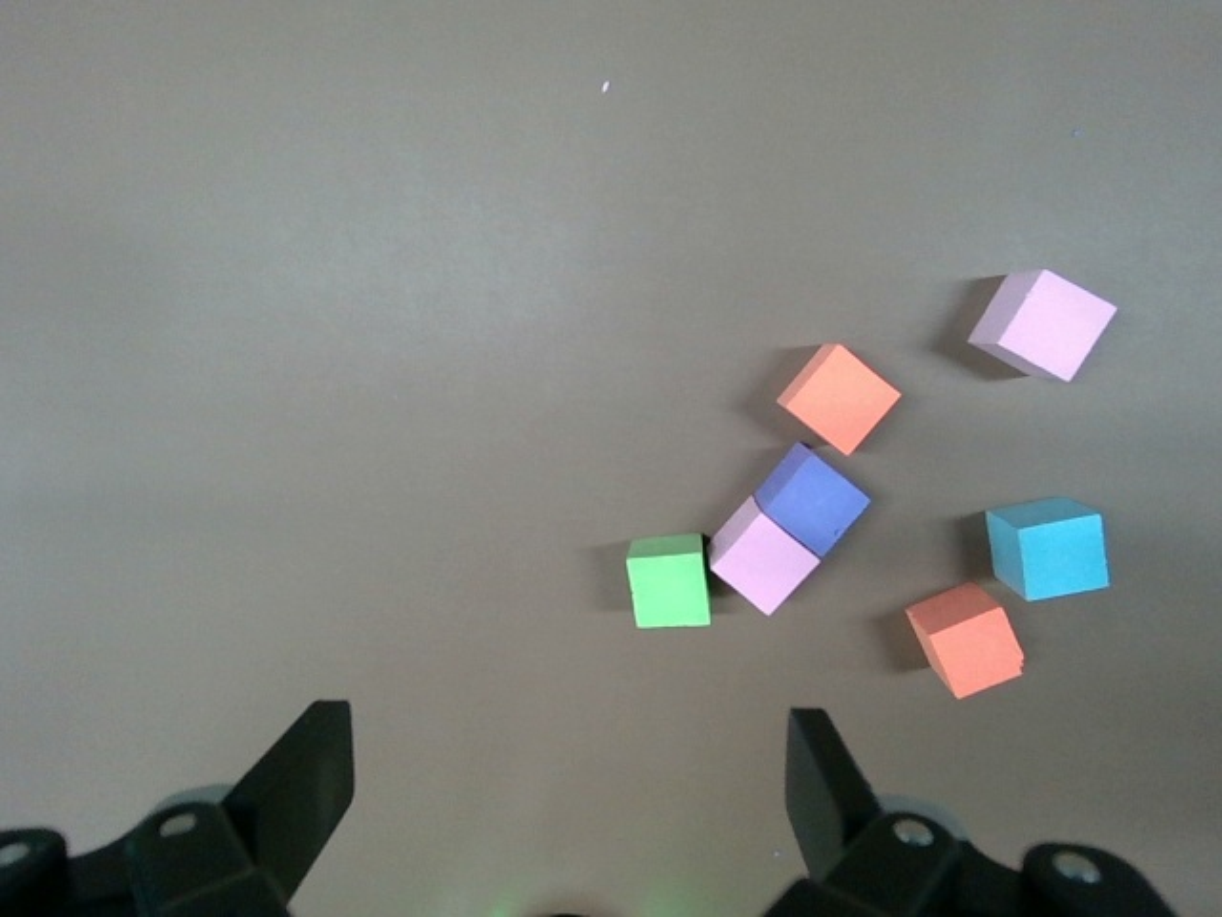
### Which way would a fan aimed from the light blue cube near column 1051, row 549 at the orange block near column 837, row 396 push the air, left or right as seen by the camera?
Left.

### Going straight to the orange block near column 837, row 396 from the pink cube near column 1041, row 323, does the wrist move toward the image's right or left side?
Left.

